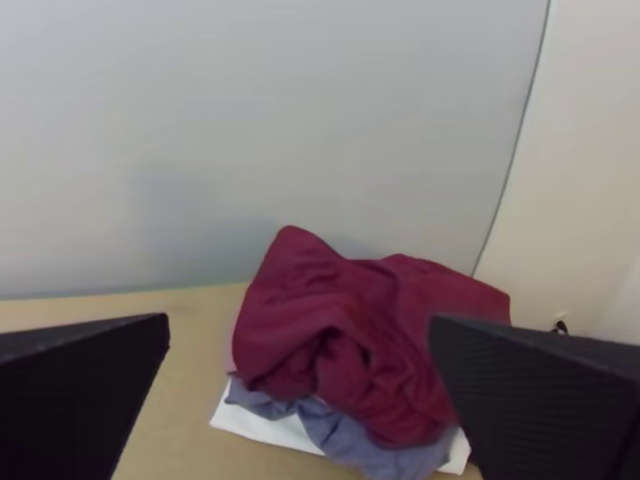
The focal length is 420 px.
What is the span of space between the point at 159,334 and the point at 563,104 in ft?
2.708

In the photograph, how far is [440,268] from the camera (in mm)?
393

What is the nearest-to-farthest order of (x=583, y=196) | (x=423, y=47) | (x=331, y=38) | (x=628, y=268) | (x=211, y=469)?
(x=211, y=469), (x=331, y=38), (x=423, y=47), (x=583, y=196), (x=628, y=268)

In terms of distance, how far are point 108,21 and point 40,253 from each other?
33.3cm

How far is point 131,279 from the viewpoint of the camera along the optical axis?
1.895ft

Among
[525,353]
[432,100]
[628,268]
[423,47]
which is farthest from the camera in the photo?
[628,268]

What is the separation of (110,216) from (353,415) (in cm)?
40.5

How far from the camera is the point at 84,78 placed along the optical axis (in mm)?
403

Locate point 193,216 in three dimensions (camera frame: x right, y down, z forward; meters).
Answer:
(-0.174, -0.031, 0.561)

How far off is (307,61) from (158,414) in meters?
0.447

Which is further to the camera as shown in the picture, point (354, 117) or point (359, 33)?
point (354, 117)

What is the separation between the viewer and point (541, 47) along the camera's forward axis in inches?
23.39

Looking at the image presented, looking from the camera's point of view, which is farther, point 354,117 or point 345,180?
point 345,180

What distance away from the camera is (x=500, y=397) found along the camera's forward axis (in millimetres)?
74

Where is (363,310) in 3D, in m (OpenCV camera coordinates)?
(0.035, 0.056, 0.330)

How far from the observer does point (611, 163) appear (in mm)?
851

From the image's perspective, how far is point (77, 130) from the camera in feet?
1.422

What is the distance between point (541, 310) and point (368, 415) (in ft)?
3.430

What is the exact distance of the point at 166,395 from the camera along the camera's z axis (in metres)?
0.409

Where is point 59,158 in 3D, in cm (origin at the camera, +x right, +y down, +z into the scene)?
(-32.3, -9.9, 44.2)

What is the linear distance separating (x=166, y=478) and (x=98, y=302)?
26.9 centimetres

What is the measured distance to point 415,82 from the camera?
1.844 ft

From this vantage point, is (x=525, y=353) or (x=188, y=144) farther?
(x=188, y=144)
